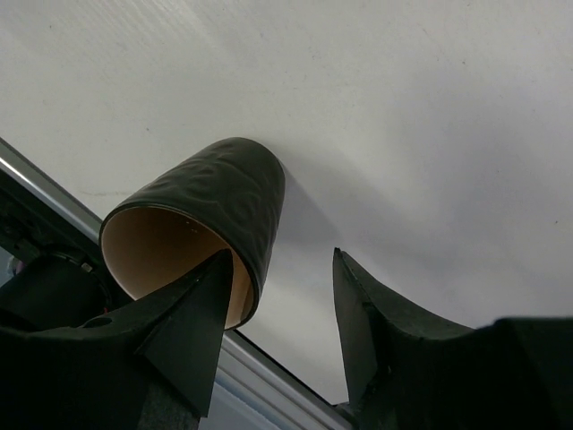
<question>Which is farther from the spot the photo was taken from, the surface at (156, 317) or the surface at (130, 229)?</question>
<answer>the surface at (130, 229)</answer>
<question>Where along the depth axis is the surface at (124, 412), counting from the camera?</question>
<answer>about 0.063 m</answer>
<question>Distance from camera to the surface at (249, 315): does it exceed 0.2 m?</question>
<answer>no</answer>
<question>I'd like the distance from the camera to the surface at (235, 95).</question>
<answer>about 0.174 m</answer>
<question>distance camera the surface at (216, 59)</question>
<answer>about 0.166 m</answer>
